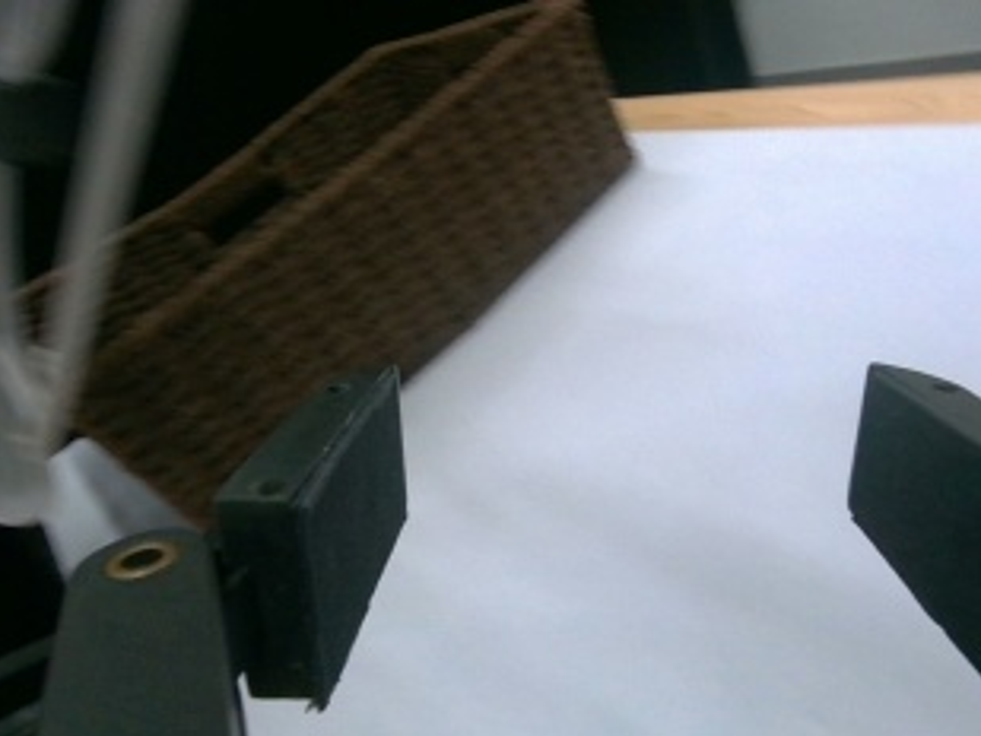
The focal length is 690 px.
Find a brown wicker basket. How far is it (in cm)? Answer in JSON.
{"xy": [319, 264], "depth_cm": 36.7}
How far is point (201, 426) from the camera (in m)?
0.343
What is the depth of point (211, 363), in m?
0.339
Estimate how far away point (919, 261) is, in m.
0.321
